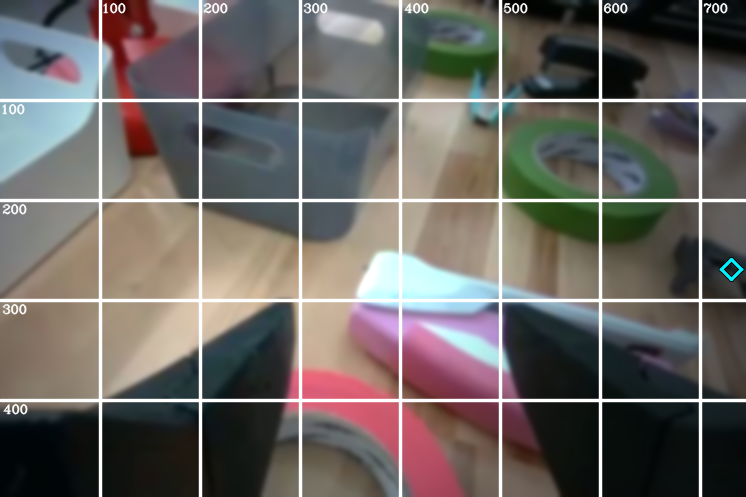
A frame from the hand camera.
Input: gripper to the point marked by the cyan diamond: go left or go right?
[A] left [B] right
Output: B
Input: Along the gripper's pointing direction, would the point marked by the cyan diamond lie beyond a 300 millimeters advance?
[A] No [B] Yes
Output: A
